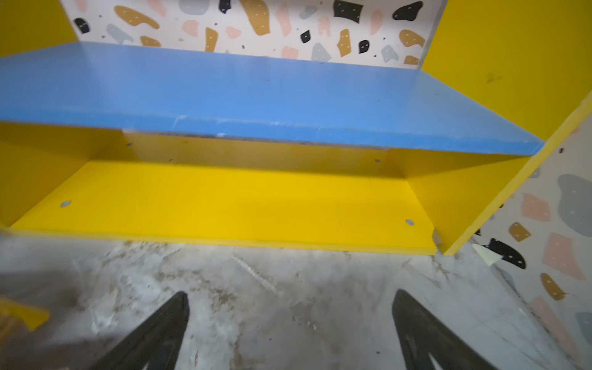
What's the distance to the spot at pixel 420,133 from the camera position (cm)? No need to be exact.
15 centimeters.
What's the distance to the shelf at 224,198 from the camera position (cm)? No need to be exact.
28 centimeters.
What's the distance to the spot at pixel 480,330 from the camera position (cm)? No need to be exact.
19 centimeters.
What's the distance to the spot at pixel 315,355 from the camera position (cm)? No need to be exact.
17 centimeters.
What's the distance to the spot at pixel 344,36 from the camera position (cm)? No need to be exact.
39 centimeters.
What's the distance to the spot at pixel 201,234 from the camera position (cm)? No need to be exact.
24 centimeters.
